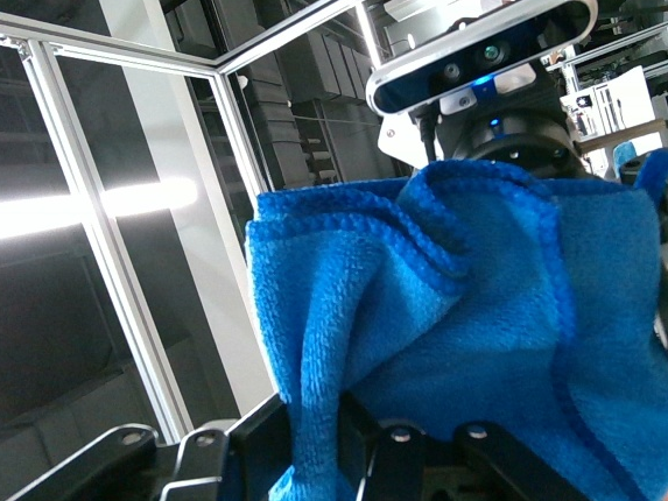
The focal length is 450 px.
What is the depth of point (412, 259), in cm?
11.3
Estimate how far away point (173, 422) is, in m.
0.720
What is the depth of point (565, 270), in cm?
12.2
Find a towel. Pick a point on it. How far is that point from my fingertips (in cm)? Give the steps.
Where the fingertips would meet: pixel (315, 397), depth ≈ 16.4 cm
Towel: pixel (465, 290), depth ≈ 12.2 cm
Ahead = object depth - fingertip depth = 12.2 - 16.4 = -4.2 cm
Right of the fingertips ≈ 4.3 cm
Down from the fingertips ≈ -4.4 cm
Total distance = √(ahead² + right² + down²) = √((-4.2)² + 4.3² + (-4.4)²) = 7.4 cm
